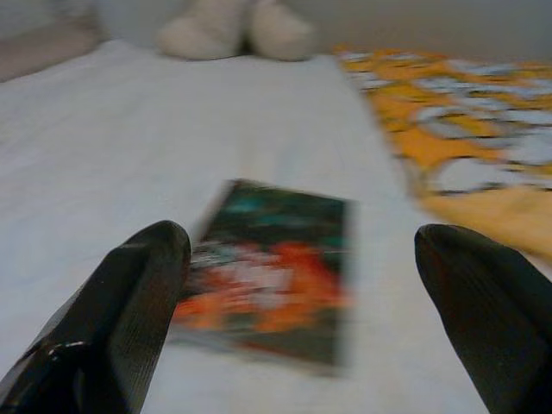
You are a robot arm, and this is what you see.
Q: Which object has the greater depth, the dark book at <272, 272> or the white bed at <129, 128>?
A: white bed
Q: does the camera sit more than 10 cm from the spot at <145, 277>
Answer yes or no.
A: no
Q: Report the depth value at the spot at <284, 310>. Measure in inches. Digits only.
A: 10.5
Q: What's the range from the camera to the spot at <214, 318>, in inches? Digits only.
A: 10.1
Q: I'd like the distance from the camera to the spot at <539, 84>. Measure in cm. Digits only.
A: 87.8
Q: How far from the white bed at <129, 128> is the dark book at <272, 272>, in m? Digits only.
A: 0.409
